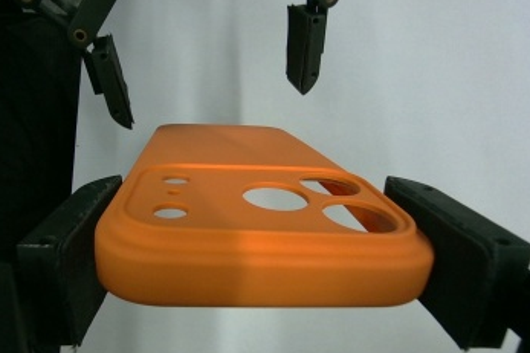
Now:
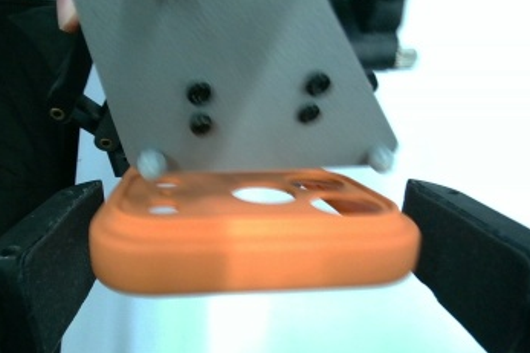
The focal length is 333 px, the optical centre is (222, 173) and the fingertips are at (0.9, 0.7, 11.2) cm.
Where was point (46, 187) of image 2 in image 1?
[42, 181]
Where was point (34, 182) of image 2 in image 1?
[31, 176]
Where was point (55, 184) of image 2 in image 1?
[51, 178]
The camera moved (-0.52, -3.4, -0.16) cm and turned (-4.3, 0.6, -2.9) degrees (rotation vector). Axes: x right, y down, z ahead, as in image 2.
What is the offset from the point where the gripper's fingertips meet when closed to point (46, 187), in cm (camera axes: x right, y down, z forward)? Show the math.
Match in image 1: (42, 181)
Lens distortion: small
With the camera's turn undone = (42, 181) rotated by (4.3, -0.6, 2.9) degrees = (38, 147)
Shift in y = 147 − 187 = -40 px
Pixels from centre = 147 − 173 = -26 px
Depth = (focal length × move down − pixels from centre × move ahead) / shift = (333 × (-3.4) − (-26) × (-0.16)) / (-40) = (-1132.2 − 4.16) / (-40) = -1136.36 / (-40) = 28.4 cm
Right of the camera = (x − centre x) × depth / focal length = (46 − 222) × 28.4 / 333 = -15.0 cm
Down from the camera = (y − centre y) × depth / focal length = (187 − 173) × 28.4 / 333 = 1.2 cm
From the fingertips = (right, down, depth) − fingertips = (-15.0, 1.2, 28.4) − (0.9, 0.7, 11.2) = (-15.9, 0.5, 17.2) cm
Would closing now pinch that exact spot? no
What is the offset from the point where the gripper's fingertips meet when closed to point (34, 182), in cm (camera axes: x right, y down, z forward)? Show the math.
Match in image 1: (31, 176)
Lens distortion: small
With the camera's turn undone = (31, 176) rotated by (4.3, -0.6, 2.9) degrees = (26, 141)
Shift in y = 141 − 182 = -41 px
Pixels from centre = 141 − 173 = -32 px
Depth = (focal length × move down − pixels from centre × move ahead) / shift = (333 × (-3.4) − (-32) × (-0.16)) / (-41) = (-1132.2 − 5.12) / (-41) = -1137.32 / (-41) = 27.7 cm
Right of the camera = (x − centre x) × depth / focal length = (34 − 222) × 27.7 / 333 = -15.6 cm
Down from the camera = (y − centre y) × depth / focal length = (182 − 173) × 27.7 / 333 = 0.7 cm
From the fingertips = (right, down, depth) − fingertips = (-15.6, 0.7, 27.7) − (0.9, 0.7, 11.2) = (-16.5, 0.0, 16.5) cm
Would closing now pinch that exact spot? no
